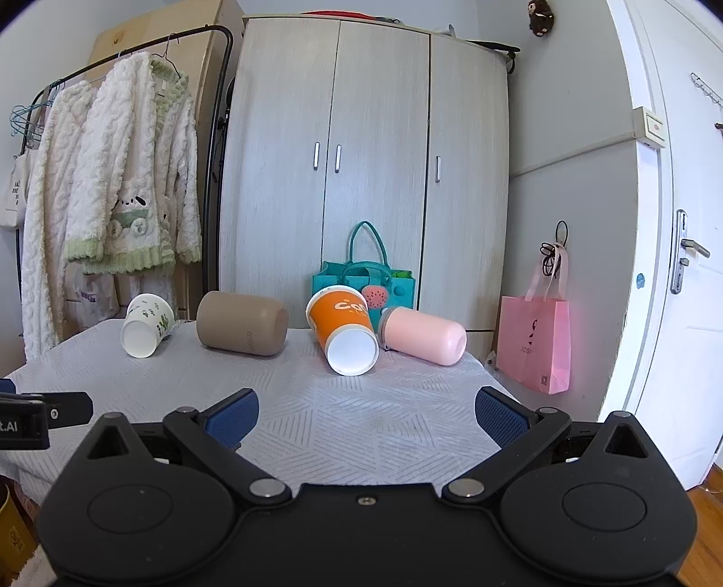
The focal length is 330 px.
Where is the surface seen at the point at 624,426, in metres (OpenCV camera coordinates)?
(0.073, 0.031, 0.069)

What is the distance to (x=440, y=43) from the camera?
3.137ft

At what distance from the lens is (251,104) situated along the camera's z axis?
0.92m

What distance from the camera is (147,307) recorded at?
1.216ft

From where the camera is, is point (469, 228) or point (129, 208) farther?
point (469, 228)

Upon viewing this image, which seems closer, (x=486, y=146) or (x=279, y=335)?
(x=279, y=335)

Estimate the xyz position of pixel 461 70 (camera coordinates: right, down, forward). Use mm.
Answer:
(373, -935, 998)

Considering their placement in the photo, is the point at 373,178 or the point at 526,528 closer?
the point at 526,528

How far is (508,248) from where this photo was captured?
120.8cm

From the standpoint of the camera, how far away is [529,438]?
0.235 ft

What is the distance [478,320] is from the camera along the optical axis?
4.099 feet

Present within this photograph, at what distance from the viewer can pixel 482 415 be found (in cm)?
12.0

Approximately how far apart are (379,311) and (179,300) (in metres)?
0.75

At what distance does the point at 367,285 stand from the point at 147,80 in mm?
866

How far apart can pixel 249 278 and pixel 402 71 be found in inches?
36.17

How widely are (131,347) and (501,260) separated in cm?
121.6

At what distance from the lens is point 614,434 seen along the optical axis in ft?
0.22

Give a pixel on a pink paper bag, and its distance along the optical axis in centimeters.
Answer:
(533, 342), 89.0 centimeters
